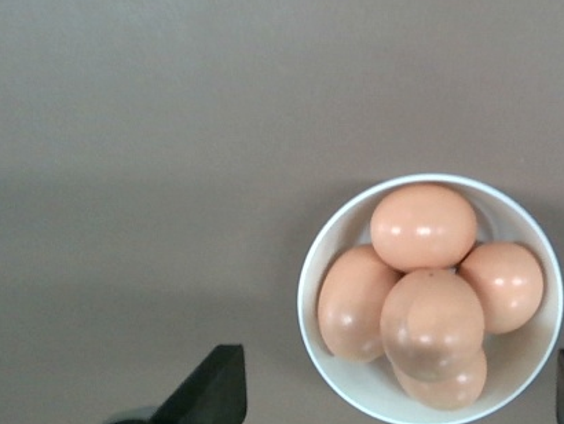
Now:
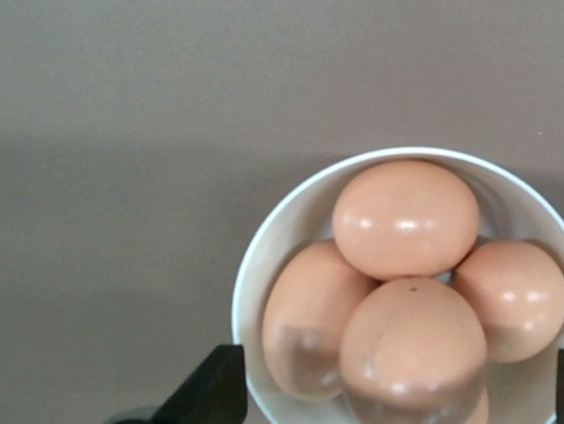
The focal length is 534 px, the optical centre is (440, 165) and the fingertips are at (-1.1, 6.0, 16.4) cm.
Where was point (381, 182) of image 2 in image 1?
[404, 200]
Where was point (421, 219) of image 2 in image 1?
[434, 227]
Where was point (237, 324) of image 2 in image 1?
[301, 307]
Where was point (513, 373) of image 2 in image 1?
[506, 345]
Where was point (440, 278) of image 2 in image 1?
[449, 269]
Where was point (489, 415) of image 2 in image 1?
[487, 373]
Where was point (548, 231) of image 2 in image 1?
[528, 236]
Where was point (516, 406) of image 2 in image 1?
[508, 370]
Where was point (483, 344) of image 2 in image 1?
[481, 318]
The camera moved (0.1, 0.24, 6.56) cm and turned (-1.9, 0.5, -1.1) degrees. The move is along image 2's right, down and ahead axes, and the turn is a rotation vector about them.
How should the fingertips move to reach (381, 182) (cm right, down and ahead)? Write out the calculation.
Same point in image 1: (404, 200)
Lens distortion: small
Corrected for the turn = (404, 200) rotated by (1.9, -0.5, 1.1) degrees = (399, 182)
Parallax in x = 399 - 381 = 18 px
Pixels from centre = 399 - 440 = -41 px
Depth = (focal length × move right - pixels from centre × move ahead) / parallax = (534 × 0.1 - (-41) × 6.56) / 18 = (53.4 - (-268.96)) / 18 = 322.36 / 18 = 17.9 cm
Right of the camera = (x - centre x) × depth / focal length = (381 - 440) × 17.9 / 534 = -2.0 cm
Down from the camera = (y - centre y) × depth / focal length = (182 - 165) × 17.9 / 534 = 0.6 cm
From the fingertips = (right, down, depth) - fingertips = (-2.0, 0.6, 17.9) - (-1.1, 6.0, 16.4) = (-0.9, -5.4, 1.5) cm
If I closed now, would that point be between the fingertips? no
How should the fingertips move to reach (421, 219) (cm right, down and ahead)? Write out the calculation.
Same point in image 1: (434, 227)
Lens distortion: small
Corrected for the turn = (434, 227) rotated by (1.9, -0.5, 1.1) degrees = (428, 209)
Parallax in y = 209 - 219 = -10 px
Pixels from centre = 209 - 165 = 44 px
Depth = (focal length × move down - pixels from centre × move ahead) / parallax = (534 × 0.24 - 44 × 6.56) / (-10) = (128.16 - 288.64) / (-10) = -160.48 / (-10) = 16.0 cm
Right of the camera = (x - centre x) × depth / focal length = (421 - 440) × 16.0 / 534 = -0.6 cm
Down from the camera = (y - centre y) × depth / focal length = (219 - 165) × 16.0 / 534 = 1.6 cm
From the fingertips = (right, down, depth) - fingertips = (-0.6, 1.6, 16.0) - (-1.1, 6.0, 16.4) = (0.5, -4.4, -0.4) cm
If I closed now, would that point be between the fingertips? no
